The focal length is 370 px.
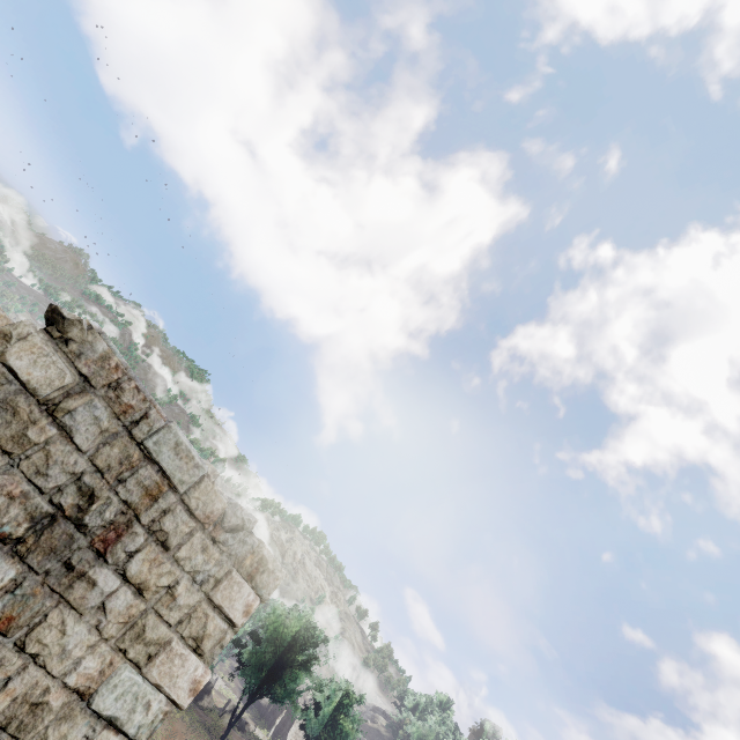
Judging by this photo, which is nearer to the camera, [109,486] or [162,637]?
[109,486]

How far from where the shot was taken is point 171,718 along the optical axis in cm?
3072

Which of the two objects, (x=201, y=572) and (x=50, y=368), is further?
(x=201, y=572)

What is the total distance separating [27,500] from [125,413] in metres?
1.05

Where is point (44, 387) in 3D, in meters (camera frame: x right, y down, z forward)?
(-3.03, 0.17, 3.45)

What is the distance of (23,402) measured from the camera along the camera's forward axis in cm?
337

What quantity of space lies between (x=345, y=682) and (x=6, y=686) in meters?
51.7

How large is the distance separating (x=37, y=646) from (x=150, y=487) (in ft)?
5.03

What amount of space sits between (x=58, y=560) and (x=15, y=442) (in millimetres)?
1178

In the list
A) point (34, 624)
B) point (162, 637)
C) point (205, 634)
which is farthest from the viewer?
point (205, 634)

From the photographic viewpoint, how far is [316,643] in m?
36.6

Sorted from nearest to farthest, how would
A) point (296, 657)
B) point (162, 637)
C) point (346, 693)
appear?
point (162, 637) → point (296, 657) → point (346, 693)

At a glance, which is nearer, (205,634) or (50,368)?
(50,368)

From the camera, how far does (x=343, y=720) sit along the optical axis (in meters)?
40.1

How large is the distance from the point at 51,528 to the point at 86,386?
1.35 metres

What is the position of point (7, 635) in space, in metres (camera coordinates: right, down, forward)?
(-3.15, 2.31, 3.21)

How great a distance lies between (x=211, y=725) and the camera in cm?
3512

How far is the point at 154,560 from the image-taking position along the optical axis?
4039 millimetres

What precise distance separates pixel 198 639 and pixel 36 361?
352 centimetres

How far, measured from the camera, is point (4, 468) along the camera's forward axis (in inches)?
128

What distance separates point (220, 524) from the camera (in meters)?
4.56

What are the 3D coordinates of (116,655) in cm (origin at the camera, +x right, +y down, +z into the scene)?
(-257, 289, 375)

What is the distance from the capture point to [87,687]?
358 centimetres
